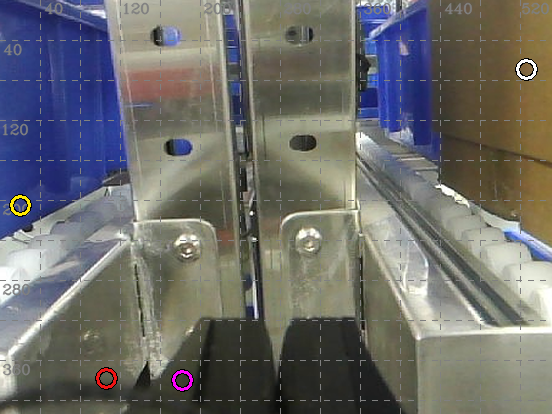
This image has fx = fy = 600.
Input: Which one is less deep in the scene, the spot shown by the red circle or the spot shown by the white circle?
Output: Looking at the spot shown by the red circle and the spot shown by the white circle, what sits nearer the lens is the spot shown by the red circle.
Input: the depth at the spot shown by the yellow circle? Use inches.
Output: The distance from the camera to the spot shown by the yellow circle is 16in.
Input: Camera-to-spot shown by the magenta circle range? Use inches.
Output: The spot shown by the magenta circle sits 3in from the camera.
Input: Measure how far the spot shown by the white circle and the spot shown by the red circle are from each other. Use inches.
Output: The straight-line distance between the spot shown by the white circle and the spot shown by the red circle is 11in.
